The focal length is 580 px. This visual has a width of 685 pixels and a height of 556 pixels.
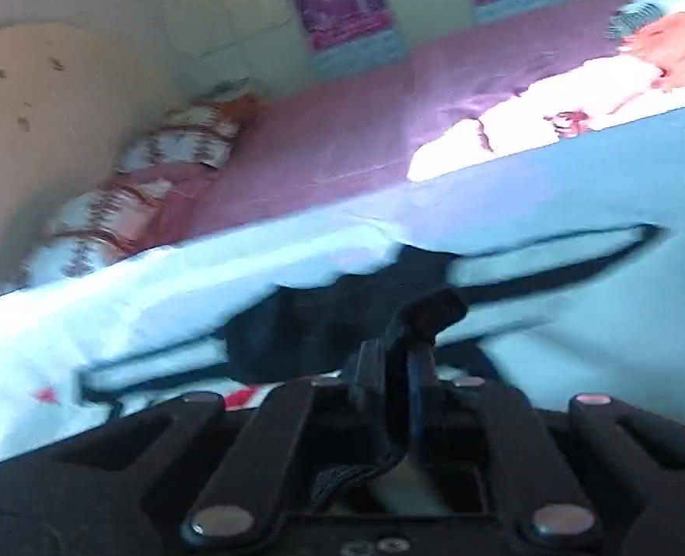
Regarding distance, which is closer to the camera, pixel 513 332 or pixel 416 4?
pixel 513 332

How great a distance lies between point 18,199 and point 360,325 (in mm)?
1423

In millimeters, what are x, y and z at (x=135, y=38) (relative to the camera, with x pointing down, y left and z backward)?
(-992, 906, -2206)

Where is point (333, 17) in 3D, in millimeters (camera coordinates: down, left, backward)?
(-1141, 58, -2369)

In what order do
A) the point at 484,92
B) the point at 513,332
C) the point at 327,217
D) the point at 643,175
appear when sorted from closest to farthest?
the point at 513,332 < the point at 643,175 < the point at 327,217 < the point at 484,92

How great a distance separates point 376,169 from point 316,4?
4.815ft

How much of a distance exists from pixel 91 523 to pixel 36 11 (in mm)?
2086

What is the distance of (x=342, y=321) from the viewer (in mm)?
340

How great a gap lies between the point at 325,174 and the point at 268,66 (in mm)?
1423

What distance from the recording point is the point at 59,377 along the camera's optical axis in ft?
1.39

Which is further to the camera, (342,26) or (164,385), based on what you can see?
(342,26)

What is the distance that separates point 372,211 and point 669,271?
0.25 meters

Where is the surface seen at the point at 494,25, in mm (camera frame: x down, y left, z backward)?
(-834, -496, -1744)

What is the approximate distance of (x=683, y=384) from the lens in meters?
0.20

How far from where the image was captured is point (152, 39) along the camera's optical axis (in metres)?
2.33

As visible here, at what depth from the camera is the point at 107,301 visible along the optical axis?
504 mm

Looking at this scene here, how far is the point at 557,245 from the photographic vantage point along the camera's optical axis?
1.030 feet

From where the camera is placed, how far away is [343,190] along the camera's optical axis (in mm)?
1223

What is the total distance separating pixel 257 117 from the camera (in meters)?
2.00

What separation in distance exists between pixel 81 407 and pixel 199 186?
1266 mm

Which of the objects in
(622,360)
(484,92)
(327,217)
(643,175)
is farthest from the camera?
(484,92)

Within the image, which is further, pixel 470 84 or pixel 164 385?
pixel 470 84

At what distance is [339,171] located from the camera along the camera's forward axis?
1320 mm
